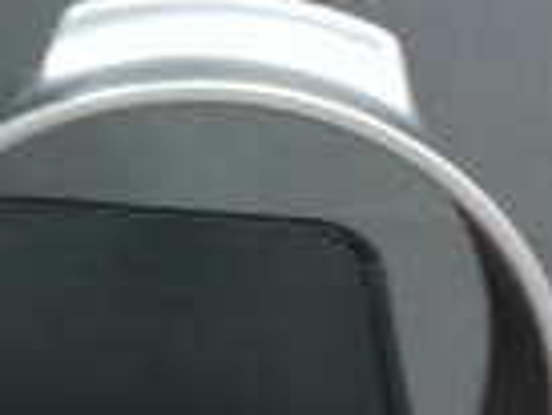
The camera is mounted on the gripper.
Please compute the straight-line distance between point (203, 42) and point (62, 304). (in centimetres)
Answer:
13.7 centimetres
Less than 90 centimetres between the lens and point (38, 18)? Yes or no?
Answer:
yes
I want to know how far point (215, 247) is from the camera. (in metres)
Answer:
0.331 metres
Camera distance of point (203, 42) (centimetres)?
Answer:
18.4 centimetres
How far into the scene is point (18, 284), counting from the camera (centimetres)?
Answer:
30.8 centimetres
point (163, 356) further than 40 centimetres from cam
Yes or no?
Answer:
no
